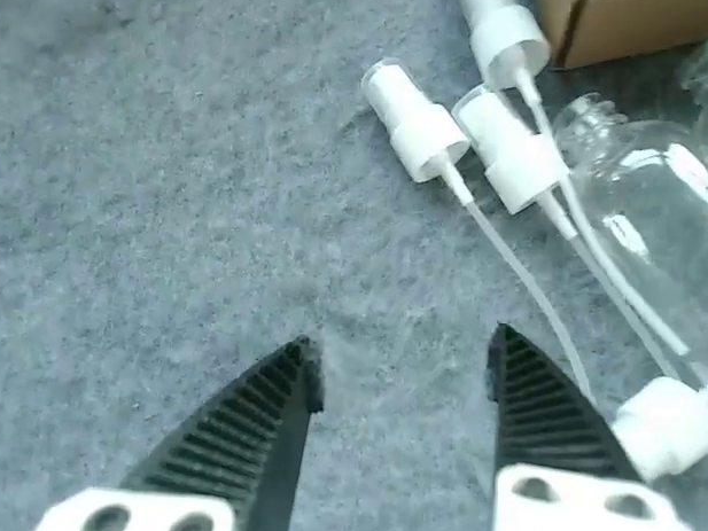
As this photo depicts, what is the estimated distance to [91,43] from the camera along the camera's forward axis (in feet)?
0.75

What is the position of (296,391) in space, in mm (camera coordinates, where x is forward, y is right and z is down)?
(112, -12, 27)

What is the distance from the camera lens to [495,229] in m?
0.18

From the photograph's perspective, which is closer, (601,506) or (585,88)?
(601,506)

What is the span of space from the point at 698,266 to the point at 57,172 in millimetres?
244

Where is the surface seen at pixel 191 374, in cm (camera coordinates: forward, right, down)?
(19.2, -6.0, 4.0)

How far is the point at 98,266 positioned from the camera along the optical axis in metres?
0.21

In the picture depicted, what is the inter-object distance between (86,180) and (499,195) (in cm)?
16.5

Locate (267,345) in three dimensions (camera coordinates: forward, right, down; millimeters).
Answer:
(189, -31, 29)

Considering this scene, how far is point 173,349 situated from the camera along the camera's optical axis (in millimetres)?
195

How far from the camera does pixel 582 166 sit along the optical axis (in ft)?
0.55

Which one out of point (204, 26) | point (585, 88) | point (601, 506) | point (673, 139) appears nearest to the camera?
point (601, 506)

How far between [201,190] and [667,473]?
0.599ft

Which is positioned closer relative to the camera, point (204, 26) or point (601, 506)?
point (601, 506)

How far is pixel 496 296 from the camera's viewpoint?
0.585 feet

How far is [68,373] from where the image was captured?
0.658 ft

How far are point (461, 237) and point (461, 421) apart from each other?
0.205 feet

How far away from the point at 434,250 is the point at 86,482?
0.504ft

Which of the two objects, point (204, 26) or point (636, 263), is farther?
point (204, 26)

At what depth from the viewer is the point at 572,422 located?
0.315 ft

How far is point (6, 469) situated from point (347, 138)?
0.18 meters

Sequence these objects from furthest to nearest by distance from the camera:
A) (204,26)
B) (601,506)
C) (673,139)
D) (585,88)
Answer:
(204,26), (585,88), (673,139), (601,506)

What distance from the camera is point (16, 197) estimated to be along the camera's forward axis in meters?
0.22
